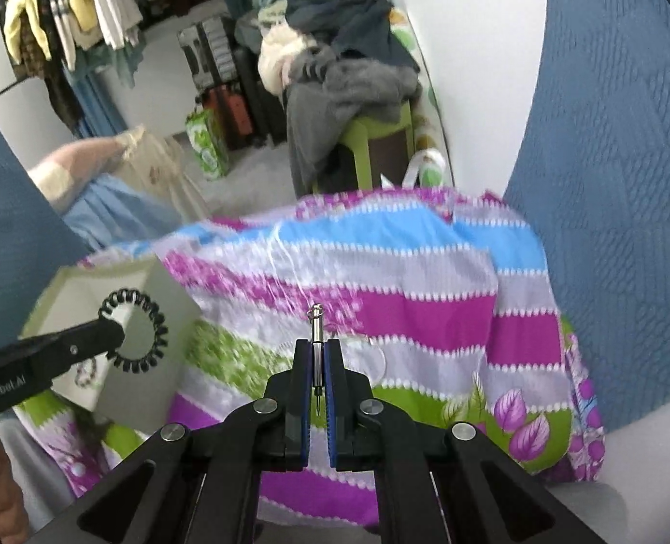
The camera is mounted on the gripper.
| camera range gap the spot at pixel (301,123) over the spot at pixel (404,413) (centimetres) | 63 |
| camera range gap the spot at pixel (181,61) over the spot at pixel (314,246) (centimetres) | 115 |
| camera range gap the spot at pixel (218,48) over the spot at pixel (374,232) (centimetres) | 75 |
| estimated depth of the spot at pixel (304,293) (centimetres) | 36 |
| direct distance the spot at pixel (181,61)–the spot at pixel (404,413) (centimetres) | 242 |
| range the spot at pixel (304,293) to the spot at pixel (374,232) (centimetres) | 12 |
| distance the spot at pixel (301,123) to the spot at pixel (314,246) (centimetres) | 48 |
